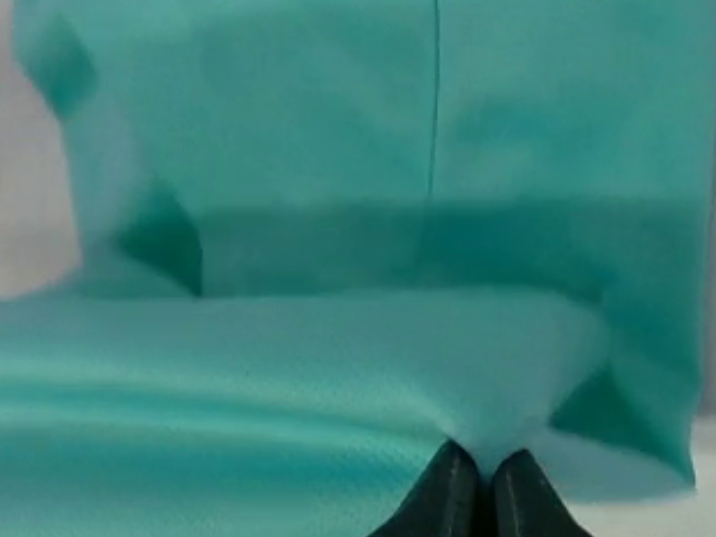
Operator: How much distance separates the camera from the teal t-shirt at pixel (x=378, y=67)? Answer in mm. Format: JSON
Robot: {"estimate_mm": 279}
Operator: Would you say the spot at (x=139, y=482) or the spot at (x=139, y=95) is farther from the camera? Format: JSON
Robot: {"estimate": "spot at (x=139, y=95)"}
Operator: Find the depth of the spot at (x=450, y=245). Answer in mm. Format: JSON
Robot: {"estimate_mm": 282}
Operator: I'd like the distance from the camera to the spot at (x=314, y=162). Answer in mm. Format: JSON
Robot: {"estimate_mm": 300}
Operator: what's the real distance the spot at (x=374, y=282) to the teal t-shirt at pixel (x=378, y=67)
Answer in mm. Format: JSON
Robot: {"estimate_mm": 67}
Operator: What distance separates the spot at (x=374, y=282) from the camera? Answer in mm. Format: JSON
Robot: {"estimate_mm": 297}
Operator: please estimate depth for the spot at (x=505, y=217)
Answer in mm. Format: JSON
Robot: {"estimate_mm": 270}
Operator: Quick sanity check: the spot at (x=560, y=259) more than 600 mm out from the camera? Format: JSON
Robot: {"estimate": false}
